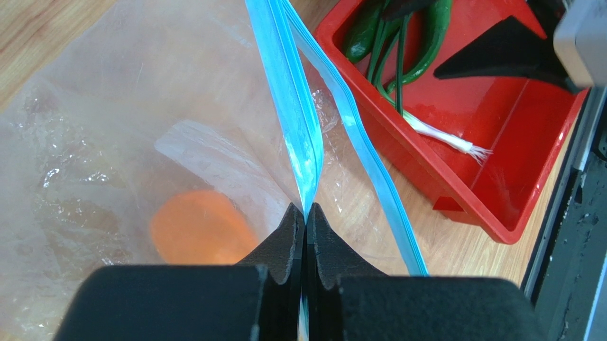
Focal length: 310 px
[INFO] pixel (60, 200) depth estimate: 23.7 centimetres
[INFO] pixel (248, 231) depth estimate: 29.0 centimetres
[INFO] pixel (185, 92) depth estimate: 27.6 centimetres
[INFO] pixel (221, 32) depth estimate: 29.1 centimetres
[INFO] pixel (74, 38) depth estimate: 24.6 centimetres
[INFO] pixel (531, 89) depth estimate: 43.6 centimetres
